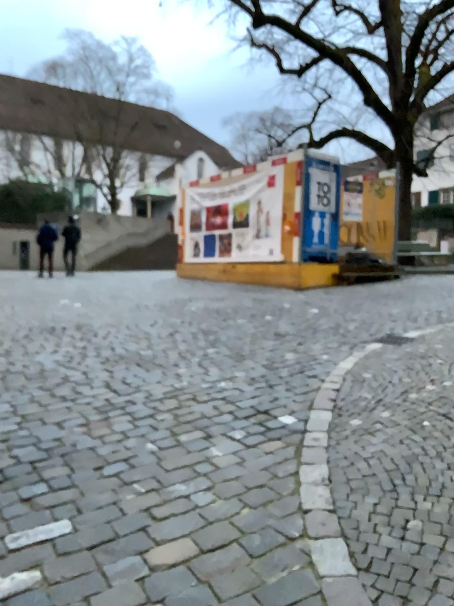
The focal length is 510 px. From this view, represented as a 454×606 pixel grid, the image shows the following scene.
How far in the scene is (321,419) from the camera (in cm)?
347

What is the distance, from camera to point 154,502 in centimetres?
243

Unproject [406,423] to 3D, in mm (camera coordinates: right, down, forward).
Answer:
(1171, 825, 3303)

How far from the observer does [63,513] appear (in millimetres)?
2318

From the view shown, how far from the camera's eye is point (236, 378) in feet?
14.4

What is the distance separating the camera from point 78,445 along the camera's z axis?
3055 millimetres

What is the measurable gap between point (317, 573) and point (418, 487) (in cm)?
83

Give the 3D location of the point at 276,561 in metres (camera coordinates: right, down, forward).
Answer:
(0.20, 1.05, 2.03)

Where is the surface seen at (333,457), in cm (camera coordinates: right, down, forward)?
(61, 92, 291)

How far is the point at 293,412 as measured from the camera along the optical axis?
3.62 metres

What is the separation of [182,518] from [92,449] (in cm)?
91

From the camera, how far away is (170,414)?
3.58 meters

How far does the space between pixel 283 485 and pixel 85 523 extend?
100 centimetres

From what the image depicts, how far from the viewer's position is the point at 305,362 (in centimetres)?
485

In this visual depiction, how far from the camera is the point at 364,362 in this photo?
4746 mm

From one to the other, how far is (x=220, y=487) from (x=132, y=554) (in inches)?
25.5

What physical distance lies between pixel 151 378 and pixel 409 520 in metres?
2.60
